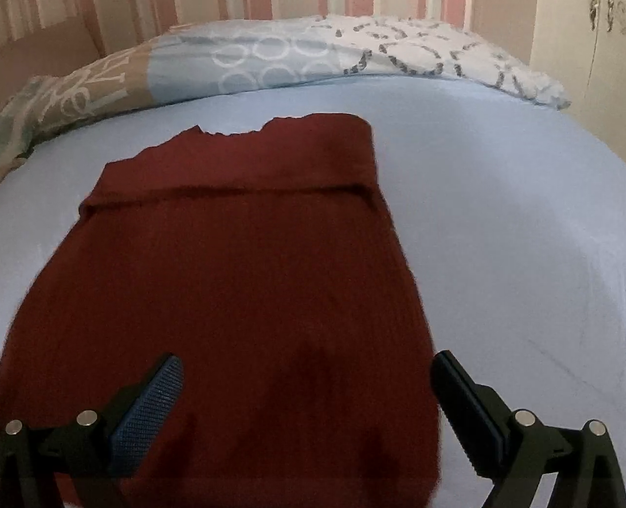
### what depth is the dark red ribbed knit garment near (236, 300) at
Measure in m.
0.234 m

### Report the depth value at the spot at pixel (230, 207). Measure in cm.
32.3 cm

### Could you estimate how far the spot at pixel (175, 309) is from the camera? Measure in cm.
22.9 cm

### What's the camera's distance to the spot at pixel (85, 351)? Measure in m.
0.197 m

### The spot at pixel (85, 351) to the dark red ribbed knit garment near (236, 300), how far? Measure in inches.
5.8 in

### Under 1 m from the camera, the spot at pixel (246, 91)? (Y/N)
Y

